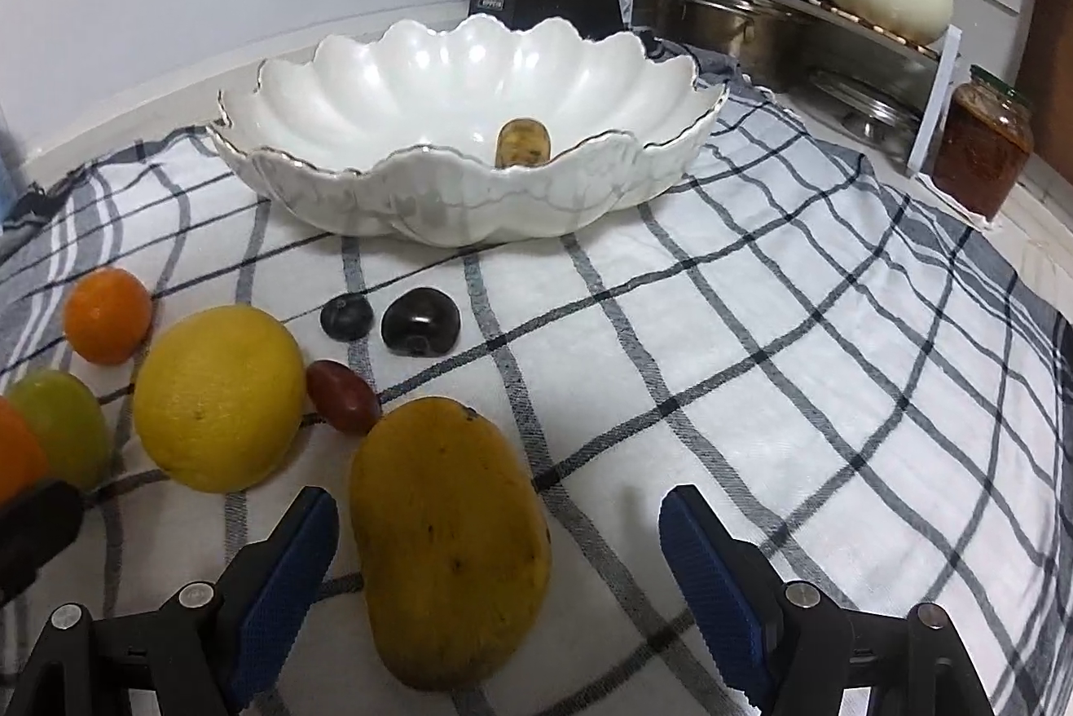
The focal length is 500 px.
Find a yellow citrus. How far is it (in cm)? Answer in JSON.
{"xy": [218, 399], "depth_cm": 11.9}
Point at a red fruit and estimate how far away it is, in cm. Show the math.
Position in the image: (342, 395)
Edges: (323, 422), (356, 372)
Size in pixels = √((356 - 323)² + (422 - 372)²) = 60 px
Physical size ≈ 2.0 cm
Depth = focal length × physical size / size in pixels = 500 × 2.0 / 60 = 16.7 cm
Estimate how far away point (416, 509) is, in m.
0.11
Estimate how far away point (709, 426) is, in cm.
16.7
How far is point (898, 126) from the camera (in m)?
0.34
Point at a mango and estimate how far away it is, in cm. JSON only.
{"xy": [450, 541], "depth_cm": 10.7}
